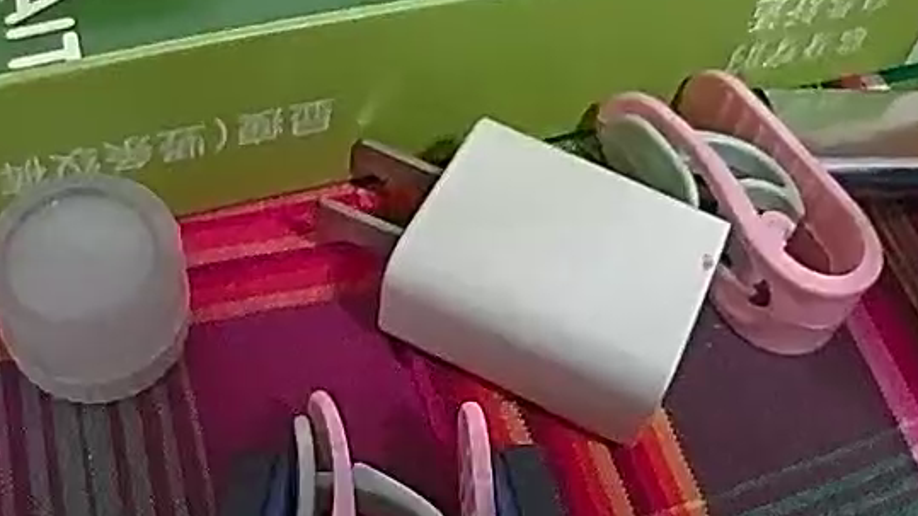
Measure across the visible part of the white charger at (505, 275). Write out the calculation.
True size ~ 3.3 cm
Edge pixels: (465, 369), (559, 150)
Apparent size = sqrt((559 - 465)**2 + (369 - 150)**2) = 238 px
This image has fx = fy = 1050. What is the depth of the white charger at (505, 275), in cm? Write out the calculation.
Distance from the camera = focal length * true size / apparent size = 1050 * 3.3 / 238 = 14.6 cm
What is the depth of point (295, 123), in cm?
14.8
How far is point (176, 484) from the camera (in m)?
0.13
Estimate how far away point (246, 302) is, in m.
0.15
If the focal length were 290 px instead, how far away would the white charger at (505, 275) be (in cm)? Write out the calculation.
Distance from the camera = focal length * true size / apparent size = 290 * 3.3 / 238 = 4.0 cm
